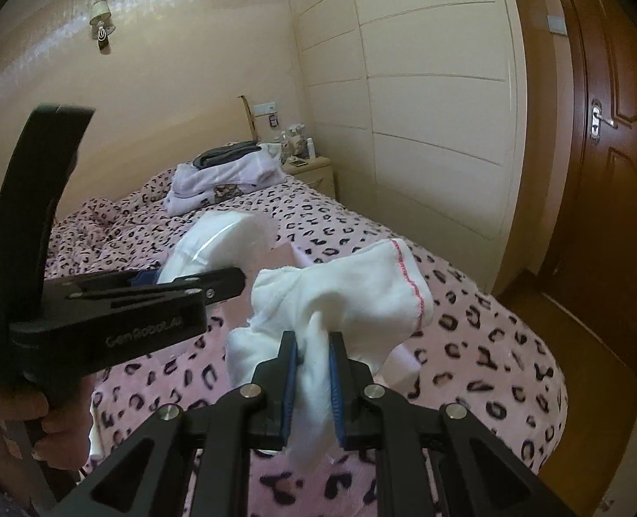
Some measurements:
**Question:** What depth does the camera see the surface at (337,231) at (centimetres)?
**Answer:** approximately 67.2 centimetres

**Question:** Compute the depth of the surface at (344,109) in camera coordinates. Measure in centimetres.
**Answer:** approximately 142.9 centimetres

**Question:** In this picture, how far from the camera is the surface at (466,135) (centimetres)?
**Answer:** approximately 79.9 centimetres

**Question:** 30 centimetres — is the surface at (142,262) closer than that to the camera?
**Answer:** no

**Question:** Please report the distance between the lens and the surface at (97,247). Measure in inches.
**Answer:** approximately 34.3 inches

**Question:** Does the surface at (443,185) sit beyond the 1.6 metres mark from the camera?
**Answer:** no

